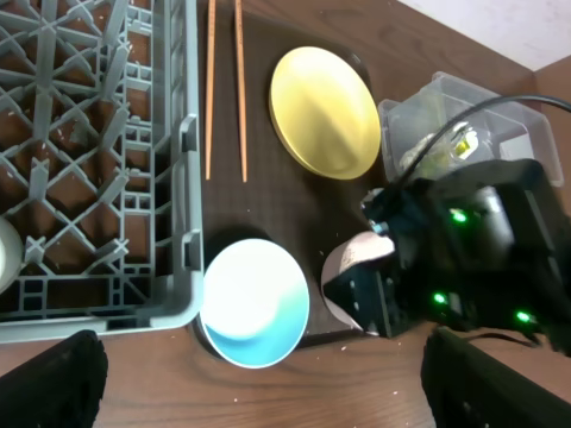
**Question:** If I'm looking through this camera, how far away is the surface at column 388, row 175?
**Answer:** 0.581 m.

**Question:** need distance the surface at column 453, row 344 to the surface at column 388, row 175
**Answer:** 0.515 m.

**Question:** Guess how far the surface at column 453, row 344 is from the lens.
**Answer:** 0.086 m.

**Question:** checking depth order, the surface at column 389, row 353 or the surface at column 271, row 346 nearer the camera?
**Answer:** The surface at column 271, row 346.

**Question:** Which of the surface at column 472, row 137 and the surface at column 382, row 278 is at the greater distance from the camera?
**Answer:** The surface at column 472, row 137.

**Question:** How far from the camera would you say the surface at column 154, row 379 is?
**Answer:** 0.343 m.

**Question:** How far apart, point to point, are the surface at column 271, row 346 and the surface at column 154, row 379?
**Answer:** 0.115 m.

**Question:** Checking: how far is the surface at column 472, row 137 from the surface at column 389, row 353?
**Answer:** 0.403 m.

